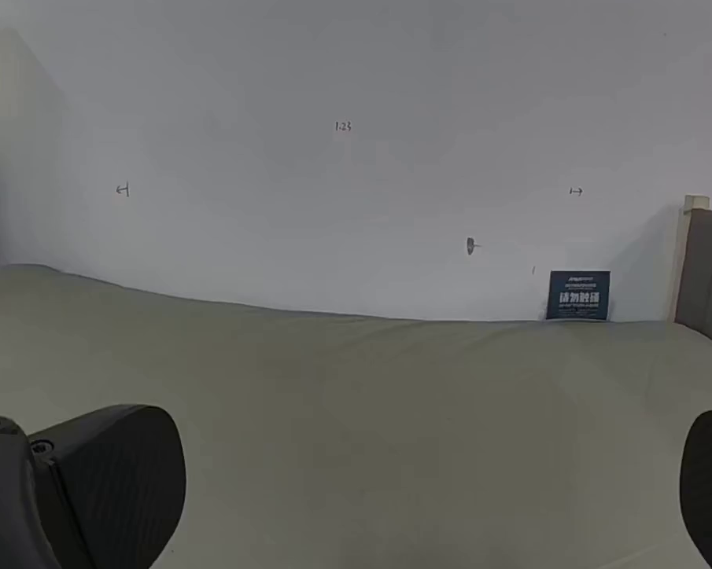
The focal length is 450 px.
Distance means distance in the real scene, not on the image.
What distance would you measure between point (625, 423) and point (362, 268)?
0.73m

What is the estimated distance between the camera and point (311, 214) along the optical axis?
112.3 cm

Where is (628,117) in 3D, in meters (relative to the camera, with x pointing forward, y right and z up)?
(0.957, 0.707, 0.420)

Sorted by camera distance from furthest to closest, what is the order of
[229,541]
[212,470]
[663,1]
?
1. [663,1]
2. [212,470]
3. [229,541]

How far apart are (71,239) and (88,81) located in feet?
1.56

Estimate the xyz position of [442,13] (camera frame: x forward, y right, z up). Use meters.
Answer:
(0.943, 0.197, 0.663)

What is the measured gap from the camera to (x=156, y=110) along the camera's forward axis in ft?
3.60

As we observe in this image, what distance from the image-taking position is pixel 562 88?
3.150ft

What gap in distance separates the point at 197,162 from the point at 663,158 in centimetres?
126.4

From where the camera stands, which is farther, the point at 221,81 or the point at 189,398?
the point at 221,81

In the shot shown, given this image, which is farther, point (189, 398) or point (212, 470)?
point (189, 398)

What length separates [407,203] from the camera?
1090 mm

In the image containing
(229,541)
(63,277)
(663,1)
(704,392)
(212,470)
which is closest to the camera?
(229,541)

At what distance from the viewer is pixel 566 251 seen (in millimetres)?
1079

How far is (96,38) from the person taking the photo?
1057mm

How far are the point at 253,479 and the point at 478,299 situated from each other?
78.3cm

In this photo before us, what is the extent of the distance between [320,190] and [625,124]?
2.698 ft

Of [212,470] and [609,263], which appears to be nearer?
[212,470]

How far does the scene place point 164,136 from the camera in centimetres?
111.5

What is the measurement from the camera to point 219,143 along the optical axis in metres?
1.10

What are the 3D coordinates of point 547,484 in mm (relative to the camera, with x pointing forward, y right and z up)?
(503, 225, -264)

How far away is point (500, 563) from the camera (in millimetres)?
397

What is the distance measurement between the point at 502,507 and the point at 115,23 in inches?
56.41
